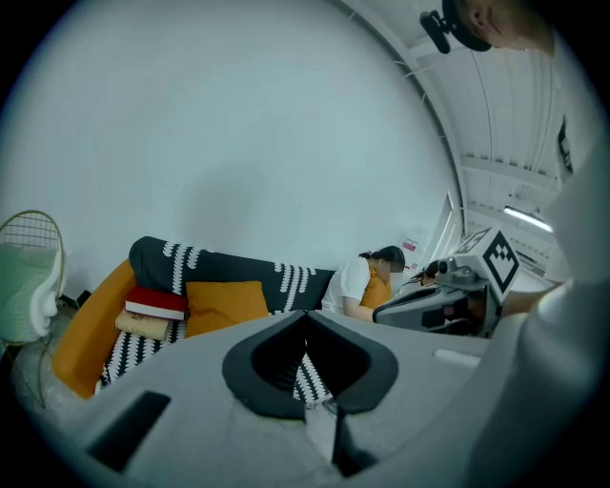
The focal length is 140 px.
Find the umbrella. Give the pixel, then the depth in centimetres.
no umbrella visible

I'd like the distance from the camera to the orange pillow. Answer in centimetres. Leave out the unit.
53.6

